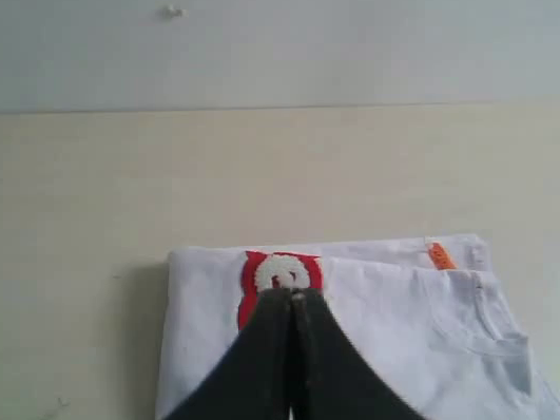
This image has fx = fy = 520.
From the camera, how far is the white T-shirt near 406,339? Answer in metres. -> approximately 0.437m
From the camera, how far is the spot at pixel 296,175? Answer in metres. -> approximately 0.578m
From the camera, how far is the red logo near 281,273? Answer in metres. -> approximately 0.429m
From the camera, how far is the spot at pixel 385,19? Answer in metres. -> approximately 0.587m
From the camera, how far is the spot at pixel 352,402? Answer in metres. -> approximately 0.074m
